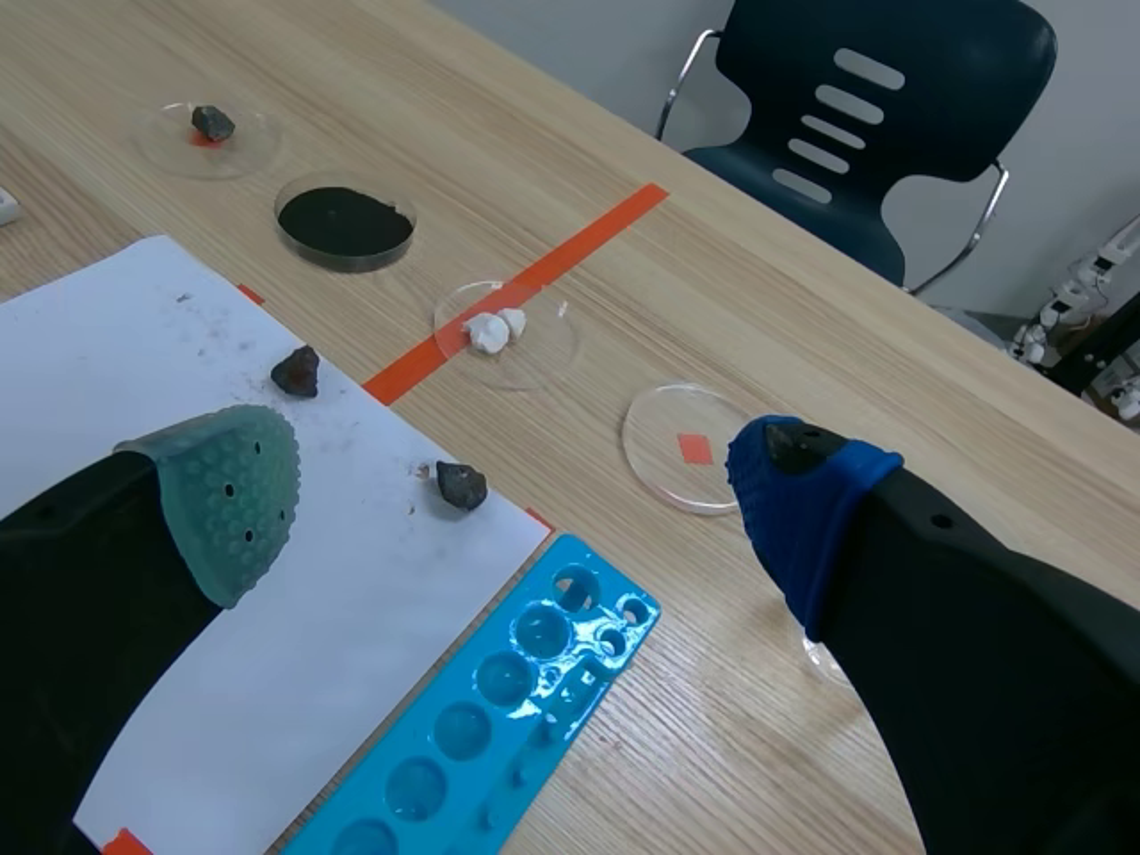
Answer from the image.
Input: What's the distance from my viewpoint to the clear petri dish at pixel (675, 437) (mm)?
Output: 423mm.
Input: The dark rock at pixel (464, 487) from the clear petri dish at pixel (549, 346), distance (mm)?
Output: 129mm.
